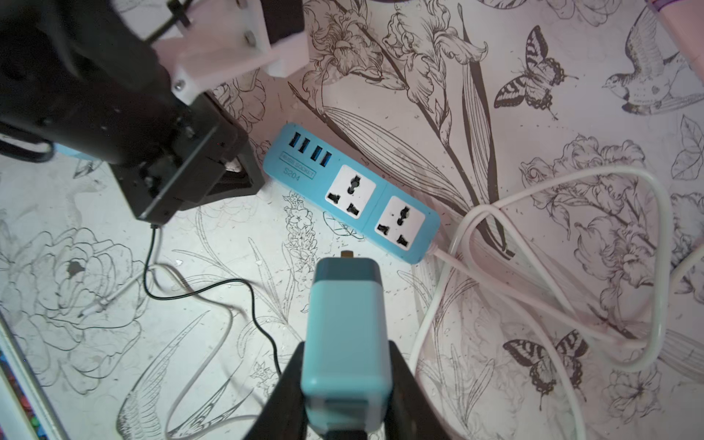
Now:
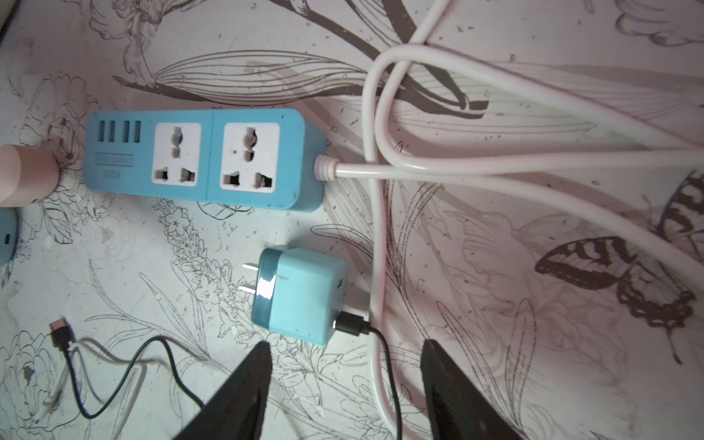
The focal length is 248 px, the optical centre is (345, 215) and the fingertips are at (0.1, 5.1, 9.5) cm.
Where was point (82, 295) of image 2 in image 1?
[179, 228]
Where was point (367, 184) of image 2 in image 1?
[442, 263]
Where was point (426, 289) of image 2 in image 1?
[449, 335]
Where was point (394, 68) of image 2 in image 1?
[482, 213]
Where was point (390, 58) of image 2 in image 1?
[485, 209]
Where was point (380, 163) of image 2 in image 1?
[456, 258]
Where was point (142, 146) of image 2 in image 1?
[325, 170]
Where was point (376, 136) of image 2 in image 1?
[462, 244]
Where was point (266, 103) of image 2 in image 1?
[400, 180]
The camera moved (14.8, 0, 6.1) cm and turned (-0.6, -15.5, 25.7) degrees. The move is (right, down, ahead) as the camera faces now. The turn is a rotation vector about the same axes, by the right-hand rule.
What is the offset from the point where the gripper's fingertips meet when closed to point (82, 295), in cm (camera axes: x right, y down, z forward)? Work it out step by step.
Same point in image 1: (179, 228)
Lens distortion: small
Without the rotation = (179, 228) rotated by (0.6, 15.5, -25.7) degrees = (279, 273)
Parallax in x = 279 - 82 = 197 px
Pixels from centre = 279 - 345 = -66 px
Depth = (focal length * move right - pixels from centre * move ahead) / parallax = (248 * 14.8 - (-66) * 6.1) / 197 = (3670.4 - (-402.6)) / 197 = 4073 / 197 = 20.7 cm
Right of the camera: about -22.1 cm
Down from the camera: about 6.2 cm
From the fingertips = (right, down, depth) - fingertips = (-22.1, 6.2, 20.7) - (0.1, 5.1, 9.5) = (-22.2, 1.1, 11.2) cm
Is that point where the fingertips would close? no
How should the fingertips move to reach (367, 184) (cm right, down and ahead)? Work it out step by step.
Same point in image 1: (442, 263)
Lens distortion: small
Without the rotation = (442, 263) rotated by (0.6, 15.5, -25.7) degrees = (542, 197)
Parallax in x = 542 - 367 = 175 px
Pixels from centre = 542 - 345 = 197 px
Depth = (focal length * move right - pixels from centre * move ahead) / parallax = (248 * 14.8 - 197 * 6.1) / 175 = (3670.4 - 1201.7) / 175 = 2468.7 / 175 = 14.1 cm
Right of the camera = (x - centre x) * depth / focal length = (367 - 345) * 14.1 / 248 = 1.3 cm
Down from the camera = (y - centre y) * depth / focal length = (184 - 215) * 14.1 / 248 = -1.8 cm
From the fingertips = (right, down, depth) - fingertips = (1.3, -1.8, 14.1) - (0.1, 5.1, 9.5) = (1.2, -6.9, 4.6) cm
Is that point where the fingertips would close? no
